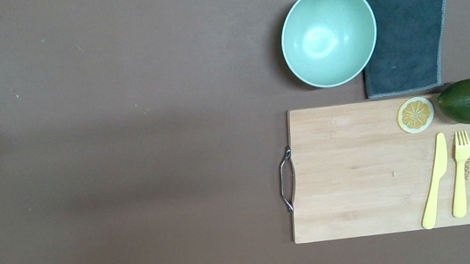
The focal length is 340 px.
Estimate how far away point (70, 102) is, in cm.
52.8
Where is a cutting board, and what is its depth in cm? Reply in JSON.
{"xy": [362, 170], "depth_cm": 56.7}
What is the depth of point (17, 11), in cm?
48.9
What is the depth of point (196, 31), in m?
0.505
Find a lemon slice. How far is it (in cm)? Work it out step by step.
Pixel: (416, 114)
Edge pixels: (402, 128), (429, 101)
Apparent span = √((429 − 402)² + (128 − 101)²) = 38 px
Real span ≈ 5.8 cm
Depth = focal length × real span ÷ apparent span = 340 × 5.8 ÷ 38 = 51.9 cm
